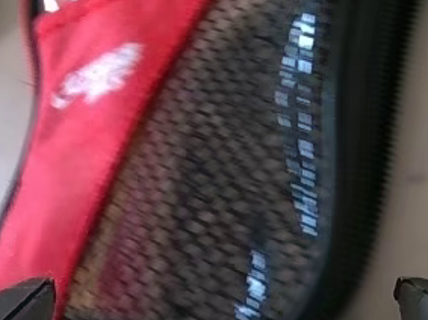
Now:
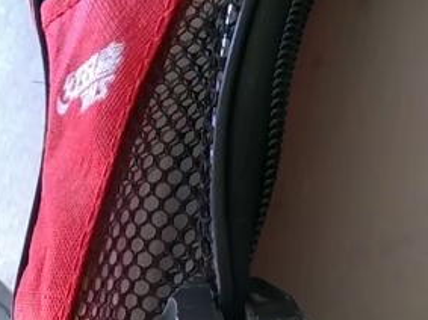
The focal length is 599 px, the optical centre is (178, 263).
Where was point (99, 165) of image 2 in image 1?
moved
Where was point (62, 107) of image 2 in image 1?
moved
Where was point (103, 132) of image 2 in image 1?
moved
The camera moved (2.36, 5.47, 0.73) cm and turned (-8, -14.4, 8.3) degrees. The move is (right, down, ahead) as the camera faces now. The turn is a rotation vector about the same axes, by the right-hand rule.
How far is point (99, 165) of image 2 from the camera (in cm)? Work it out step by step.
Same point in image 1: it moved, so can't triangulate
Depth ≈ 14.1 cm
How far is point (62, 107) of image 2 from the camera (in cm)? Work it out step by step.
Same point in image 1: it moved, so can't triangulate
Depth ≈ 16.0 cm
